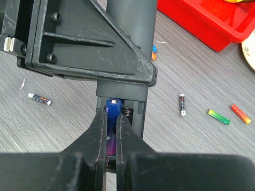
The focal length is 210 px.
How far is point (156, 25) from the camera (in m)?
0.462
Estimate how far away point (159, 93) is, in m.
0.402
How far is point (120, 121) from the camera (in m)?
0.122
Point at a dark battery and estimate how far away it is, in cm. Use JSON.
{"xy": [182, 104], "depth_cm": 38.9}
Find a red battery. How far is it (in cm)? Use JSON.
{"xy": [240, 114], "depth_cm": 39.6}
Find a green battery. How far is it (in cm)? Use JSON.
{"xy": [217, 117], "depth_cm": 38.8}
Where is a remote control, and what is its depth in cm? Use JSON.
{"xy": [131, 13], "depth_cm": 15.1}
